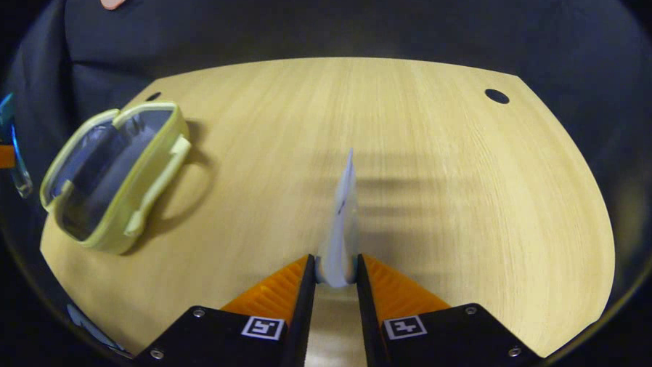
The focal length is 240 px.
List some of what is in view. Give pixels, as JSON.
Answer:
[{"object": "suitcase", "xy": [112, 175]}, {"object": "thin white sachet", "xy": [340, 226]}]

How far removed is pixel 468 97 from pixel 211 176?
45.0cm

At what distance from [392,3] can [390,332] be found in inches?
20.22

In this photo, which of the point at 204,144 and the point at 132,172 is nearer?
the point at 132,172

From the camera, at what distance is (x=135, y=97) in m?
0.544

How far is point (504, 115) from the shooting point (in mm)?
306

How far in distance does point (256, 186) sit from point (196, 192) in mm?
89

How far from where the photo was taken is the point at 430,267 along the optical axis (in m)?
0.196

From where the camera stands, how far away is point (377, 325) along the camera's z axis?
0.251 feet

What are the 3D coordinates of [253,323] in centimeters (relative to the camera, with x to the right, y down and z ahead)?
(-2.8, 6.2, 7.2)

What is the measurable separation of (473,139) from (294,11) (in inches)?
17.06

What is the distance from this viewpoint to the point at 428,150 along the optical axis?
280 mm

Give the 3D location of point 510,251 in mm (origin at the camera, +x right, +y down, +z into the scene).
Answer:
(197, 90, 184)

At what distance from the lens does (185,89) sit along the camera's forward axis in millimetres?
481

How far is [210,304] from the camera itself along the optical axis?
0.191 meters

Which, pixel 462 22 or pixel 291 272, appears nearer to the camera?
pixel 291 272

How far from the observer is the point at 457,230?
0.213 meters

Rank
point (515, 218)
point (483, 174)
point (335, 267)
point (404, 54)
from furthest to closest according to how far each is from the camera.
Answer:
point (404, 54)
point (483, 174)
point (515, 218)
point (335, 267)
